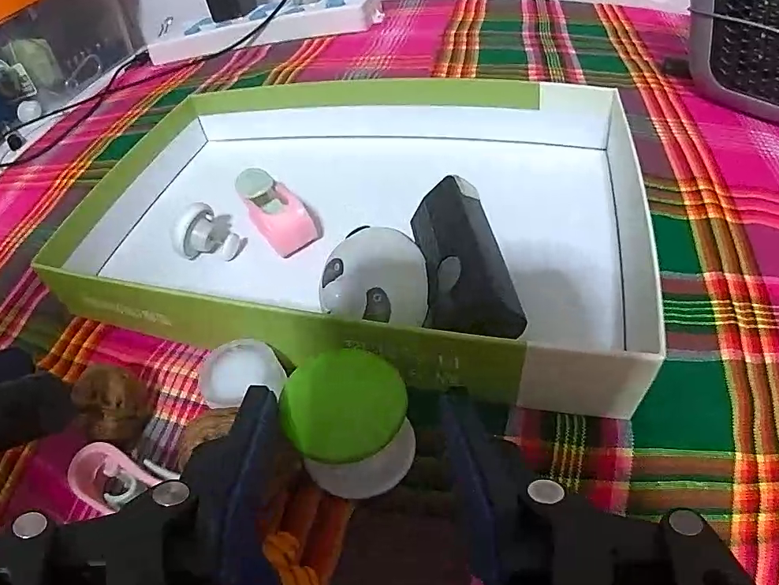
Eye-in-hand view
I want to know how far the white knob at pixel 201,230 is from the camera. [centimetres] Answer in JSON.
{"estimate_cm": 20.5}
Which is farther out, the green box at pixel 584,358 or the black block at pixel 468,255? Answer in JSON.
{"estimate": "black block"}
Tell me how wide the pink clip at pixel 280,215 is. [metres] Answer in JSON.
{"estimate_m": 0.022}
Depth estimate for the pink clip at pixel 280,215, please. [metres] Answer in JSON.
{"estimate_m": 0.193}
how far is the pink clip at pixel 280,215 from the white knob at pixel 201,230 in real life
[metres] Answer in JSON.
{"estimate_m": 0.039}
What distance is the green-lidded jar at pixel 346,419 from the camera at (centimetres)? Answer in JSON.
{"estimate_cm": 11.5}
